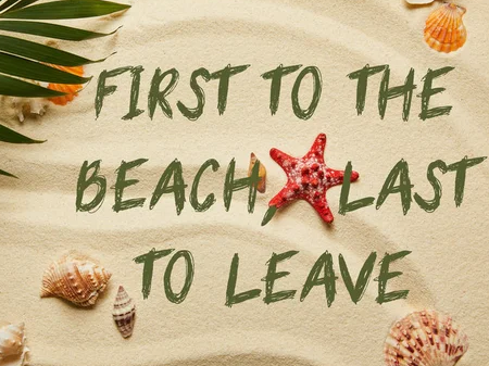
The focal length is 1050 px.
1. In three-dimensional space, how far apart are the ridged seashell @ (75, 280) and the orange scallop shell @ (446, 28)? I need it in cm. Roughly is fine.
41 cm
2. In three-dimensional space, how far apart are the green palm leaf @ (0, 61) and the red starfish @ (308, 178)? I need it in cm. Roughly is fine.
29 cm
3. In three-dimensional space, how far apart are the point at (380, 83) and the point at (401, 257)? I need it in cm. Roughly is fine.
16 cm
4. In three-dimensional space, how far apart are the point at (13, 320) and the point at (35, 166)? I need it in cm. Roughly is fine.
14 cm
